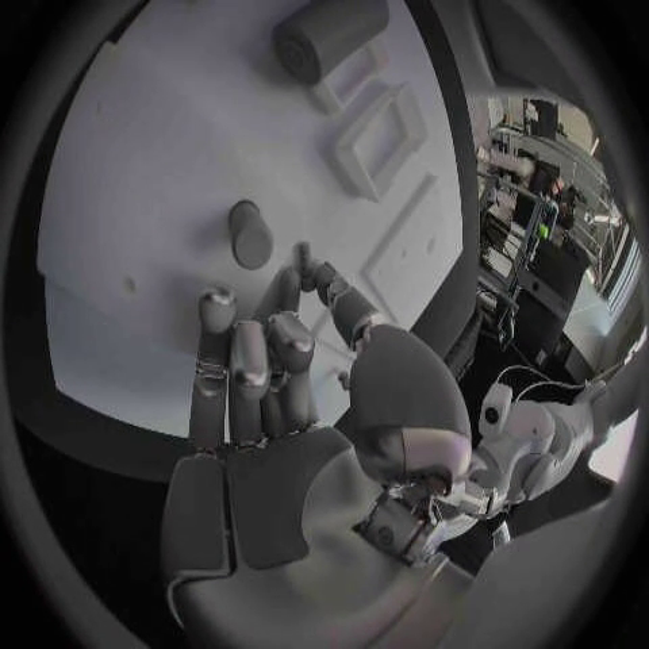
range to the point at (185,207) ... 7.9 cm
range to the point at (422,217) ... 16.4 cm
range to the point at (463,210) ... 20.7 cm
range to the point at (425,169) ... 13.7 cm
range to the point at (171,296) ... 9.6 cm
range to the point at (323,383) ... 22.5 cm
